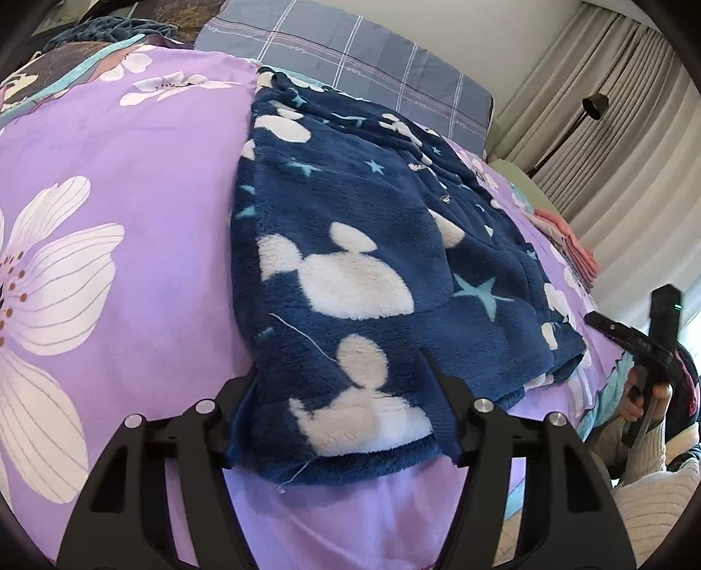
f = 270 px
Q1. what's the real distance the spot at (392, 207) to the purple floral bedspread at (131, 245)
Roughly is fine.
A1. roughly 167 millimetres

Q2. Let me know the depth of the spot at (297, 472). Roughly is fine.
A2. It's about 79 millimetres away.

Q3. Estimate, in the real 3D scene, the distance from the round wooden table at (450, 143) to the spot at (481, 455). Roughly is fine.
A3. I can't find the round wooden table in this picture.

Q4. From where the camera stands, is the spot at (225, 109) or the grey checked pillow at (350, 57) closer?
A4. The spot at (225, 109), it seems.

